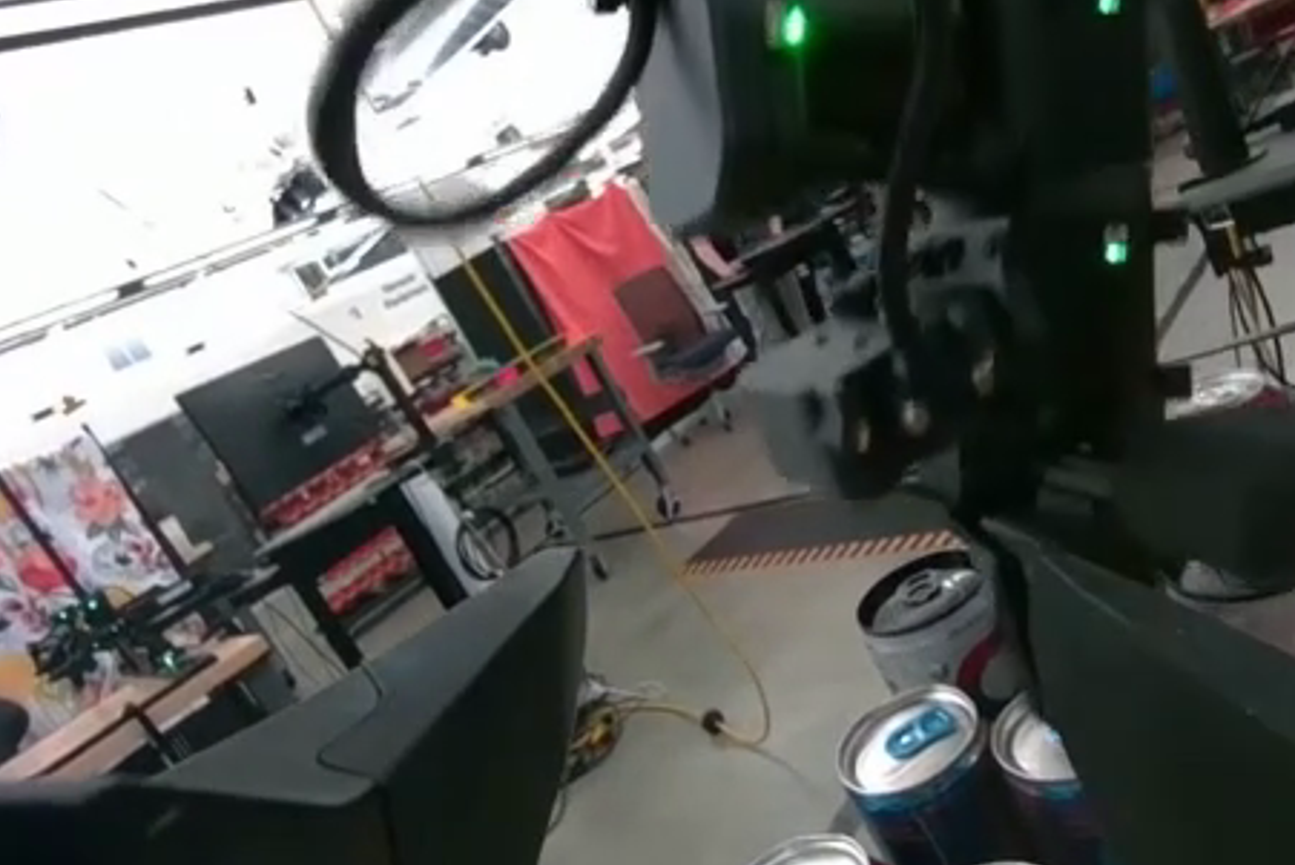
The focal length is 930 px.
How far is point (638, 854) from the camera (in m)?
2.203
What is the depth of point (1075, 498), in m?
0.233
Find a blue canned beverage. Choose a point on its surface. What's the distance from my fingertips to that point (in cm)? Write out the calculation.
Where the fingertips would meet: at (812, 591), depth: about 11.0 cm
Blue canned beverage: at (920, 780), depth: about 29.2 cm
Forward = object depth - fingertip depth = 29.2 - 11.0 = 18.2 cm
Right of the fingertips: about 5.1 cm
Down from the fingertips: about 9.2 cm
Straight-line distance = sqrt(forward^2 + right^2 + down^2) = sqrt(18.2^2 + 5.1^2 + 9.2^2) = 21.0 cm
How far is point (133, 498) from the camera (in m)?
3.641
